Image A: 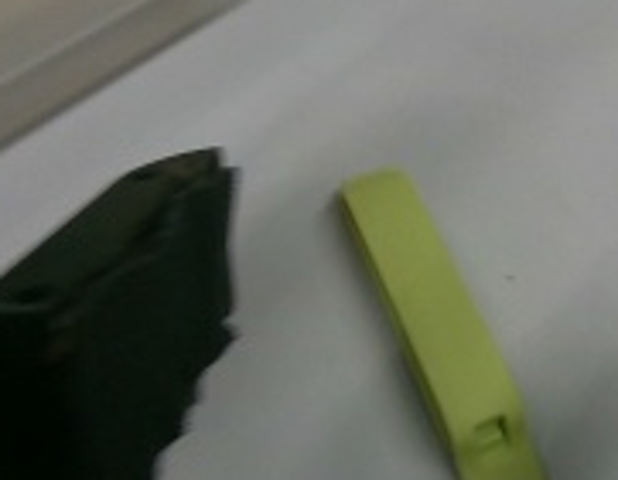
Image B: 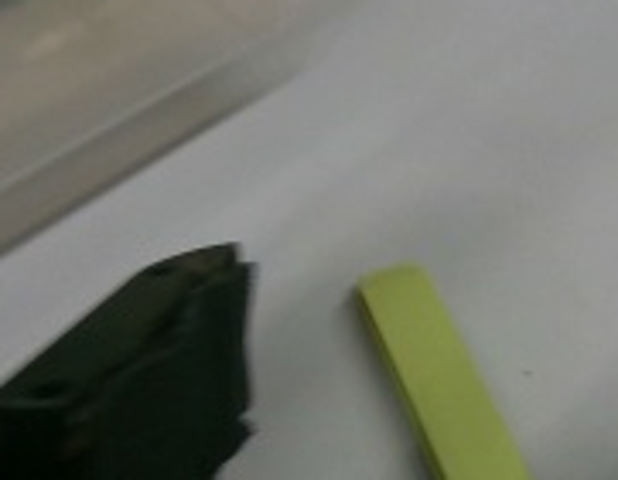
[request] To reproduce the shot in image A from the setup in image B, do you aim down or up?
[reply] Down.
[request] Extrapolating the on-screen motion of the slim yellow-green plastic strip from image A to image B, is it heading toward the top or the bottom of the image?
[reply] The bottom.
